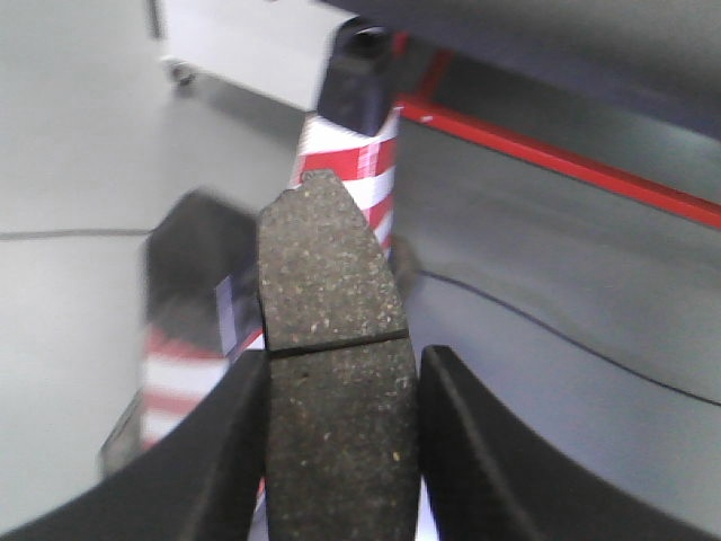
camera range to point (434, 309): 1.11 metres.
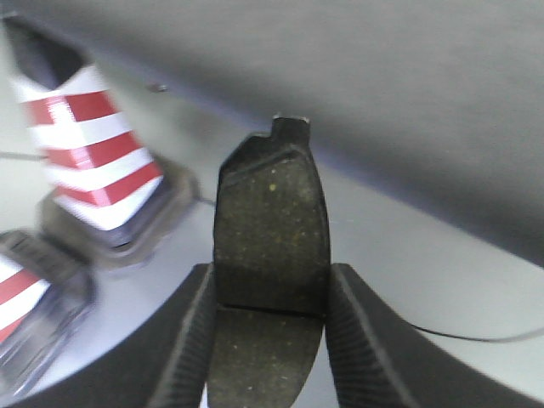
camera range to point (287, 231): 0.12 metres.
